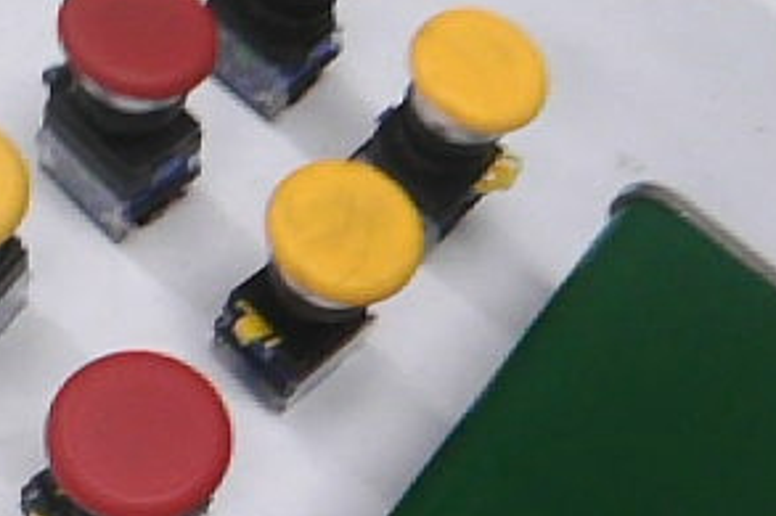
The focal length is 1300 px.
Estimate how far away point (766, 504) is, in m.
0.310
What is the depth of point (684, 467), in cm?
30.7
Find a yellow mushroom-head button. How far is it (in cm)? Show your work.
Position in the image: (478, 67)
Edge pixels: (425, 26), (536, 112)
Size in pixels = √((536 − 425)² + (112 − 26)²) = 140 px
True size ≈ 3.6 cm
Depth = focal length × true size ÷ size in pixels = 1300 × 3.6 ÷ 140 = 33.4 cm
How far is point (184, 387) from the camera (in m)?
0.272
